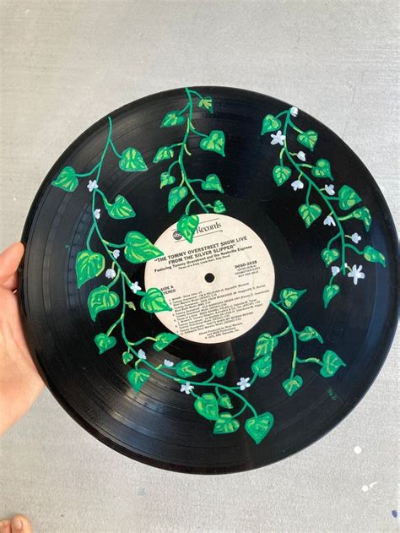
What's the distance from my viewpoint to the black vinyl record located at (210,280)? Round it. Tell me briefly.
The black vinyl record located at (210,280) sits 56 cm from the camera.

From this photo, how wide is the black vinyl record located at (210,280)? Round it. Tell me briefly.
The black vinyl record located at (210,280) is approximately 30 cm in width.

